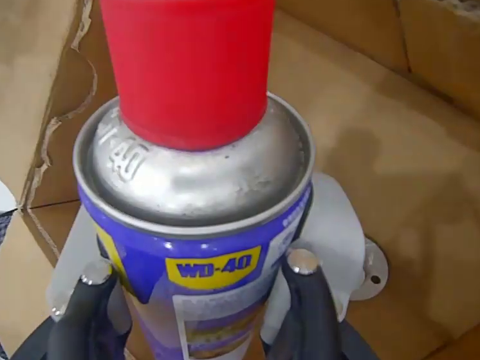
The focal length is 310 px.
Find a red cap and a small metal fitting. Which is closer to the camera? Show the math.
Red cap: pixel (186, 53), depth: about 5.5 cm
Small metal fitting: pixel (374, 270), depth: about 22.7 cm
Comparison: 5.5 < 22.7
Closer to the camera: red cap
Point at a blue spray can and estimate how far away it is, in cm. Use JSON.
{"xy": [203, 228], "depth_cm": 6.6}
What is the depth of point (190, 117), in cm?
6.3
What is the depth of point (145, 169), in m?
0.07
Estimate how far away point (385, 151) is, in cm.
21.8
